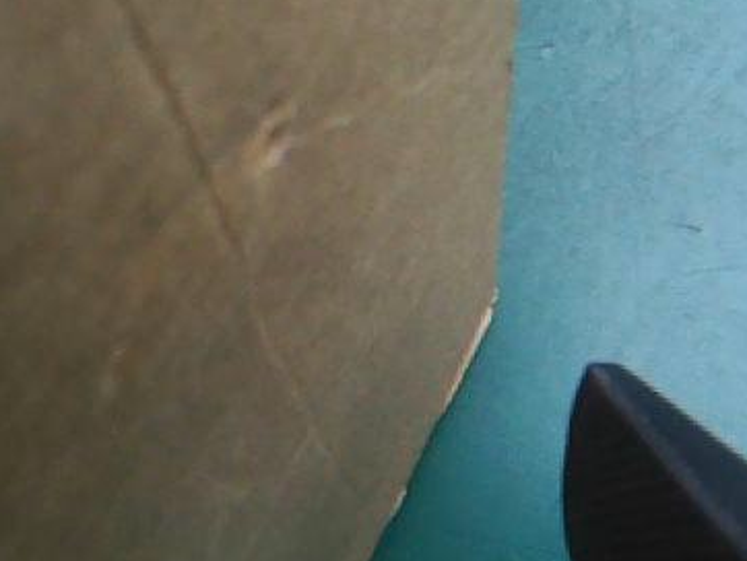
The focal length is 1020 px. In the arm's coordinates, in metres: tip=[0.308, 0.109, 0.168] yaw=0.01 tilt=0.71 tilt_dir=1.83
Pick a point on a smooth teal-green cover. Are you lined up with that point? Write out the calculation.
Smooth teal-green cover: at (729, 180)
Where the gripper would land if it went straight down: (387, 469)
Gap right in the image ≈ 0.072 m
Gap up in the image ≈ 0.058 m
Image right, in the arm's axes = (cos(yaw), sin(yaw)) = (cos(0.01), sin(0.01)) = (1.000, 0.010)
Image up, in the arm's axes = (-sin(yaw), cos(yaw)) = (-0.010, 1.000)
Move = gap right × image right + gap up × image up = 0.072 × (1.000, 0.010) + 0.058 × (-0.010, 1.000) = (0.071, 0.059) m
Target = tip + move = (0.308, 0.109) + (0.071, 0.059) = (0.379, 0.168) m
Length of the move = √(0.071² + 0.059²) = 0.092 m
Lined up (within 0.02 m)? 0.092 ≥ 0.02, so no
